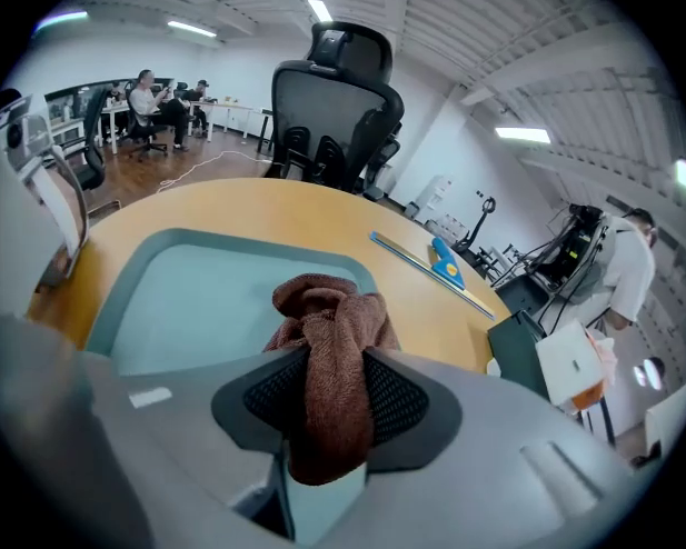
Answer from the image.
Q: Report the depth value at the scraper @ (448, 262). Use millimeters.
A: About 317 millimeters.
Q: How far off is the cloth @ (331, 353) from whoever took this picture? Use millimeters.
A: About 93 millimeters.
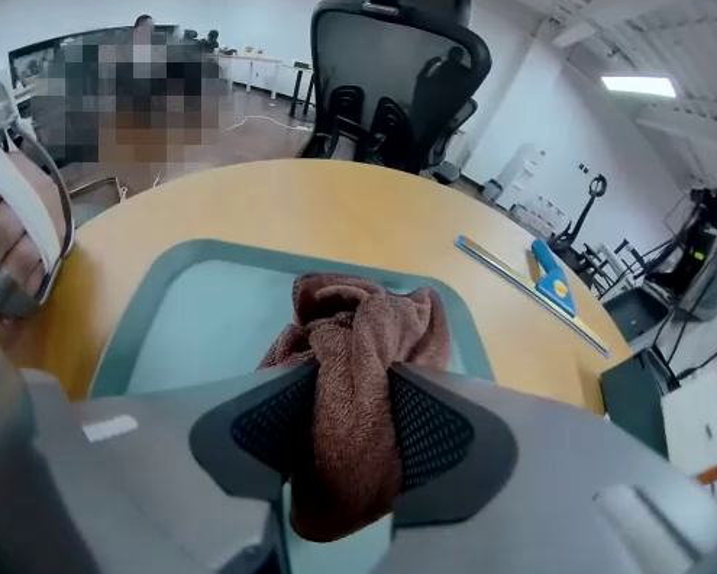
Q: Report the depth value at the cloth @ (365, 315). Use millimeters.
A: About 114 millimeters.
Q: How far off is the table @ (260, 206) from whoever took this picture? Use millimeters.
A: About 199 millimeters.
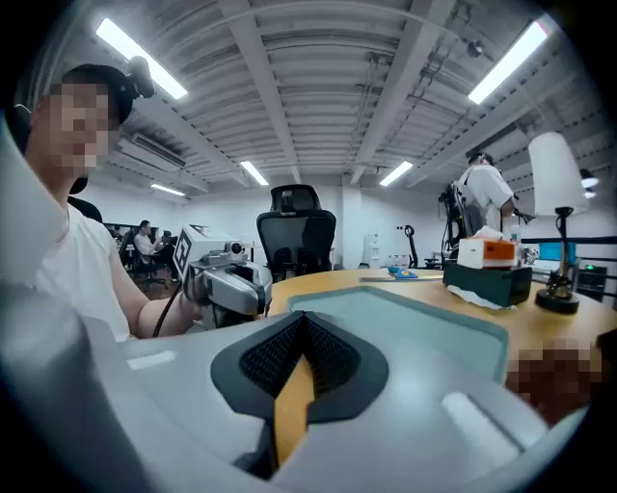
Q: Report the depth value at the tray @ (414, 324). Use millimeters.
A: About 194 millimeters.
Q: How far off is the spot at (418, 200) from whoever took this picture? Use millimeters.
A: About 3815 millimeters.
